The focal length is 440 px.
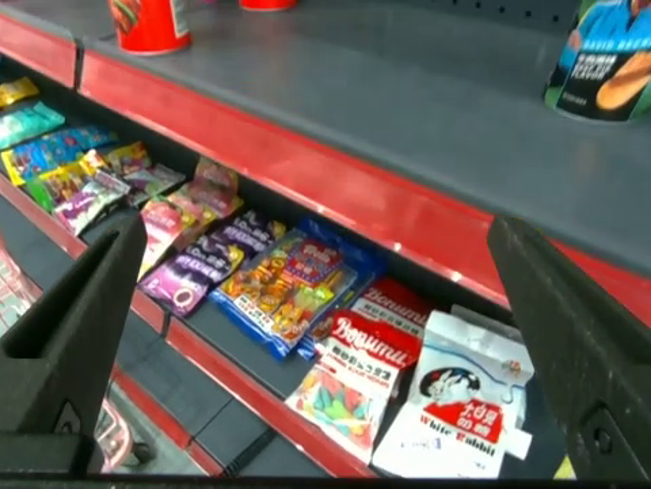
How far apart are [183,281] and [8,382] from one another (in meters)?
0.659

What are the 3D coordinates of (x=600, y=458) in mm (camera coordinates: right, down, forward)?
(49, 38, 85)

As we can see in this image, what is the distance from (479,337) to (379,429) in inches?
7.07

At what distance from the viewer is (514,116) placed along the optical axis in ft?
1.061

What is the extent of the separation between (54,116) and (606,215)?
1215 millimetres

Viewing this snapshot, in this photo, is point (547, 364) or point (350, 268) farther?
point (350, 268)

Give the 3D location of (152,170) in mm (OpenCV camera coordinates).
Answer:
(-381, -163, 948)

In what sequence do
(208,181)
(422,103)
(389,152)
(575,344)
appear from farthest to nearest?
1. (208,181)
2. (422,103)
3. (389,152)
4. (575,344)

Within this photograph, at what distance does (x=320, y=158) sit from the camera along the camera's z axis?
0.275 m

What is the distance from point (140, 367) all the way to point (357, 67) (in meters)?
0.936

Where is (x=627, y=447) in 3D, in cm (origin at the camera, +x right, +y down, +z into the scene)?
(4.9, 3.3, 7.8)

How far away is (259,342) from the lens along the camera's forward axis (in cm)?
64.0

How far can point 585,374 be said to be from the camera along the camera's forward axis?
90mm

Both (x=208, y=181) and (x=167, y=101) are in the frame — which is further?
(x=208, y=181)

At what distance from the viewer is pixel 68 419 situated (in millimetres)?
77

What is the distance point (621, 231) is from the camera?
0.229 metres

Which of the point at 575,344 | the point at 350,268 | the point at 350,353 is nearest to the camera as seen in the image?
the point at 575,344

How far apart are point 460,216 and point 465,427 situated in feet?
1.304

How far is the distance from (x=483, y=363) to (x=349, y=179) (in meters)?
0.422

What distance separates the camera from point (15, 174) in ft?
2.868

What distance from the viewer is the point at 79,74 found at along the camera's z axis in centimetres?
39.0

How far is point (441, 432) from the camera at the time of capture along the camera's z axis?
0.548m

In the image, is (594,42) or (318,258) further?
(318,258)
